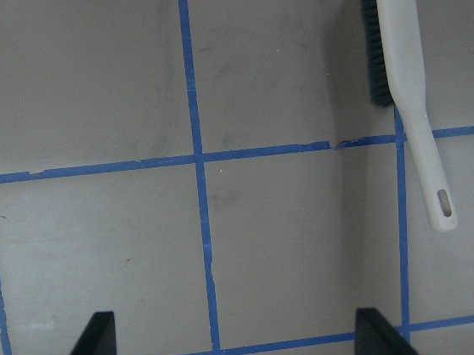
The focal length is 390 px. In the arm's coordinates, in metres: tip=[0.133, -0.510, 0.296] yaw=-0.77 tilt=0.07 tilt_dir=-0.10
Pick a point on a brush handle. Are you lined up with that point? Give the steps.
Brush handle: at (435, 188)
Going straight down, the gripper lands at: (200, 214)
Offset right in the picture: about 0.230 m
Offset up in the picture: about 0.033 m
Picture right, in the arm's axes = (cos(yaw), sin(yaw)) = (cos(-0.77), sin(-0.77)) = (0.718, -0.696)
Picture up, in the arm's axes = (-sin(yaw), cos(yaw)) = (0.696, 0.718)
Move = offset right * picture right + offset up * picture up = 0.230 * (0.718, -0.696) + 0.033 * (0.696, 0.718) = (0.188, -0.136) m
New position = tip + move = (0.133, -0.510) + (0.188, -0.136) = (0.321, -0.646) m
Distance to move = sqrt(0.188^2 + (-0.136)^2) = 0.232 m
Lined up (within 0.02 m)? 0.232 >= 0.02, so no
